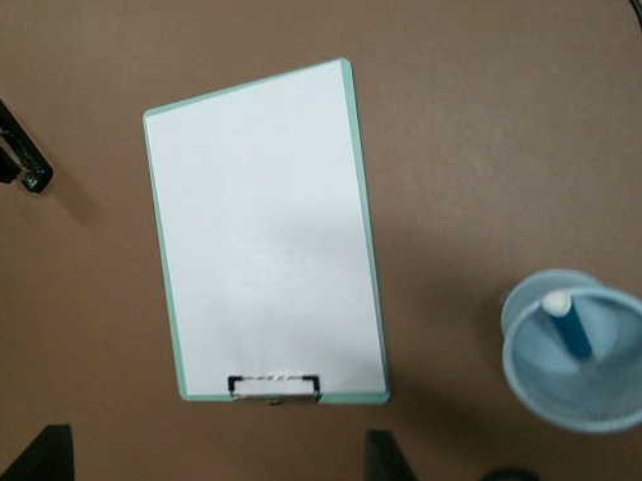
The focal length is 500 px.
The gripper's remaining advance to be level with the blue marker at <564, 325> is 14.2cm.
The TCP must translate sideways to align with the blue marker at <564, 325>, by 20.4cm right.
